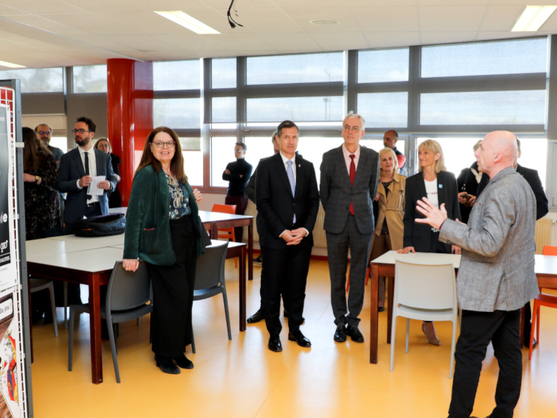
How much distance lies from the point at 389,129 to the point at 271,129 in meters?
2.00

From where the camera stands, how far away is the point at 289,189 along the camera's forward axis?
447cm

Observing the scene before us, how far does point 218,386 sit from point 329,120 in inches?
217

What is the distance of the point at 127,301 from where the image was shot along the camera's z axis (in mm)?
3914

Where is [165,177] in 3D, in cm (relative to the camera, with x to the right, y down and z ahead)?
(-74, -20, 383)

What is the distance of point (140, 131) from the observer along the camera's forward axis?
9583 mm

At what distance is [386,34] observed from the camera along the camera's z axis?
7.04 metres

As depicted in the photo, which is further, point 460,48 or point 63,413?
point 460,48

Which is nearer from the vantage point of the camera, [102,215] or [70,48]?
[102,215]

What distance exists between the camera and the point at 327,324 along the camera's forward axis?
514cm

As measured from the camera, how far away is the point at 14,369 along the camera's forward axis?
8.94ft

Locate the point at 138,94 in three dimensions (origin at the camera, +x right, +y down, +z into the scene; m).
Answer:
(-2.25, -1.85, 9.51)

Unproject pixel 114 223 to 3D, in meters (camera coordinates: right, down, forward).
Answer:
(-1.41, 0.13, 5.08)

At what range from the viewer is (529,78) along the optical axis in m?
7.04

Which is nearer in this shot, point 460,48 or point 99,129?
point 460,48

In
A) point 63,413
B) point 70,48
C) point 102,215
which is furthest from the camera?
point 70,48

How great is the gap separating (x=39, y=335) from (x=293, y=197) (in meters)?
2.42

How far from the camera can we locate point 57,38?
26.0 feet

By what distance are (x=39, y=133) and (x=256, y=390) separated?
408 cm

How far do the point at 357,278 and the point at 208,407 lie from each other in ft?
5.56

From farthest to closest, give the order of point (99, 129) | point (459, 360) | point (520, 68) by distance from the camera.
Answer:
point (99, 129), point (520, 68), point (459, 360)

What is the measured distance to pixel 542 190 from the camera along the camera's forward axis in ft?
14.5

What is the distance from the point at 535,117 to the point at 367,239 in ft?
12.7
